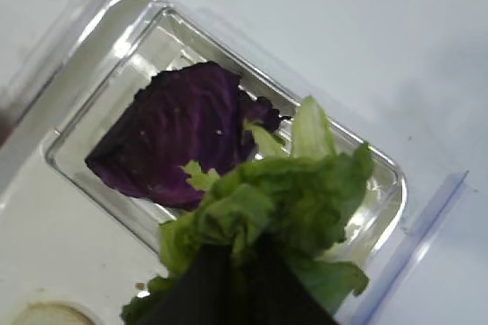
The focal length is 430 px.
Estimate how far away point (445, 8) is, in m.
0.325
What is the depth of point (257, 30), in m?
0.337
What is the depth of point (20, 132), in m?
0.340
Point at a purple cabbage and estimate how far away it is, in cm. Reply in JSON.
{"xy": [187, 118], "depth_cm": 28.5}
